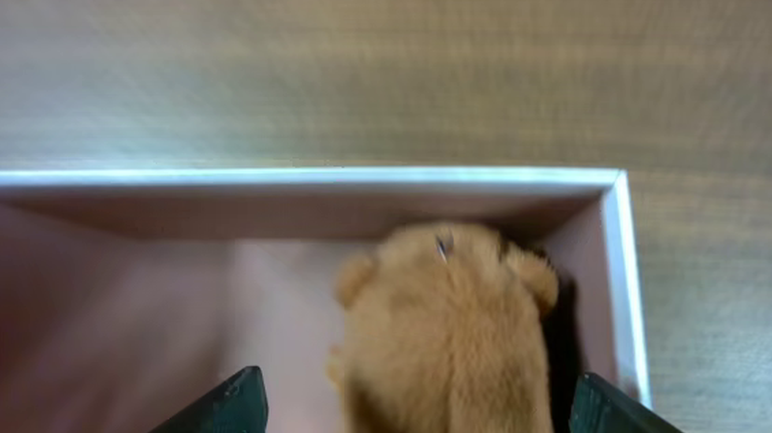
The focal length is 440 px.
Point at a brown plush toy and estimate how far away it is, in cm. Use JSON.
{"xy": [439, 365], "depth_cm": 11.1}
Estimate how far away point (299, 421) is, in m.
0.187
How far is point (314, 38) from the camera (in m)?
0.227
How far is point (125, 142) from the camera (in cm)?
21.8
